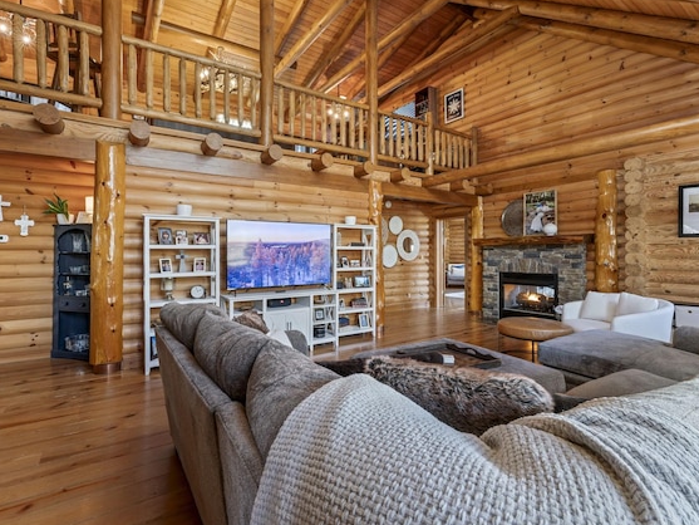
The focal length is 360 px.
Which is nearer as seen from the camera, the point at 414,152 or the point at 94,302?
the point at 94,302

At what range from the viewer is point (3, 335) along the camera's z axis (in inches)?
156

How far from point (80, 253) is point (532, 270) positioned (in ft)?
20.9

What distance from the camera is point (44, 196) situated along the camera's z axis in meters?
4.27

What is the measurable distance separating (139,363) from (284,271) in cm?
188

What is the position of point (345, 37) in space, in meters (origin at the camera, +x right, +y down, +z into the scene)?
(-0.08, -4.35, 6.93)

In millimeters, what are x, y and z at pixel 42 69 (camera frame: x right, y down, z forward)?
(-2863, -1792, 3272)

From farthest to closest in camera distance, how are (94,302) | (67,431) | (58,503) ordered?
(94,302) → (67,431) → (58,503)

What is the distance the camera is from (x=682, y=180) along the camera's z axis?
14.7 ft

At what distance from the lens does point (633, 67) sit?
4.92 meters

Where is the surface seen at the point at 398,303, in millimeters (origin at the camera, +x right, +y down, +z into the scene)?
(1049, 884, 7826)

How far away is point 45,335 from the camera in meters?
4.18

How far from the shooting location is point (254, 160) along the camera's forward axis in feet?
14.8

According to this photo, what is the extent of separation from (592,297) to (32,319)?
6.74 meters

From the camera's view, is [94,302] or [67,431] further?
[94,302]

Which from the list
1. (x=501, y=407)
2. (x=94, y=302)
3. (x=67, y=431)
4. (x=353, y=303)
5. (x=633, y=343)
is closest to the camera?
(x=501, y=407)

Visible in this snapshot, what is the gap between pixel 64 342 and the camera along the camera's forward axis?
13.5 feet

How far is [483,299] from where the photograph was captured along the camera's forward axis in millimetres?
6668

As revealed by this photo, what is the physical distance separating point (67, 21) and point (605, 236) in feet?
22.2

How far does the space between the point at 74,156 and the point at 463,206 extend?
20.5 ft

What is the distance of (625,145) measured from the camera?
4.21 meters

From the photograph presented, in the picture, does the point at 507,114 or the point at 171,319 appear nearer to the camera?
the point at 171,319

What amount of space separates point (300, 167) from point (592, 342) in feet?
12.4
